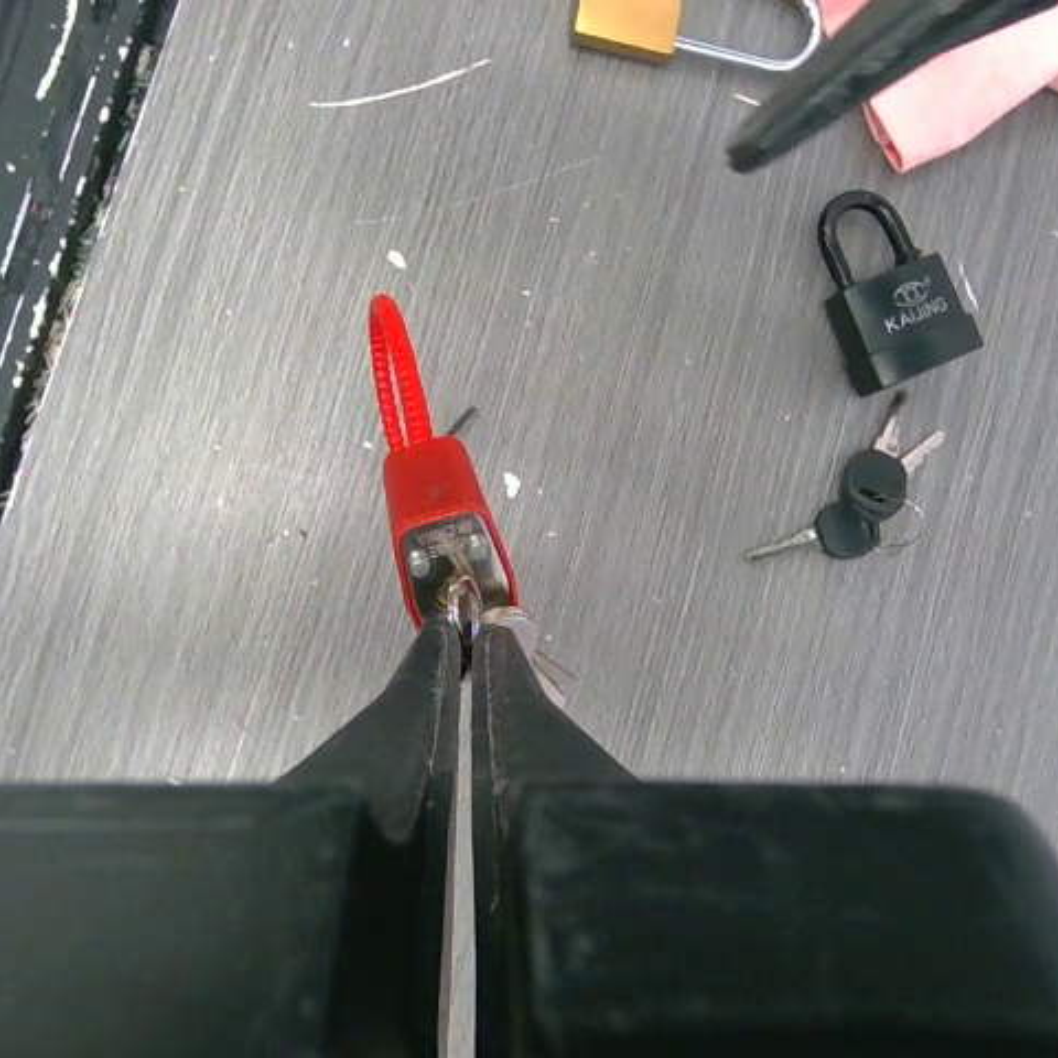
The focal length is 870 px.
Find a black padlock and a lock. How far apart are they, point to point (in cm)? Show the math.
Black padlock: pixel (900, 320), depth ≈ 37.5 cm
Lock: pixel (635, 34), depth ≈ 36.8 cm
Offset across the image ≈ 16.8 cm
Depth offset = 37.5 - 36.8 = 0.7 cm
Straight-line distance = sqrt(offset across the image^2 + depth offset^2) = sqrt(16.8^2 + 0.7^2) = 16.8 cm
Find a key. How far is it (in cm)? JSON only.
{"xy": [840, 530], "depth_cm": 39.1}
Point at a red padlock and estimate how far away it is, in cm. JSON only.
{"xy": [444, 534], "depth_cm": 14.4}
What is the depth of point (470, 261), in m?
0.37
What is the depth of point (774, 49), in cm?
39.3
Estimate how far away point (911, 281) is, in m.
0.38
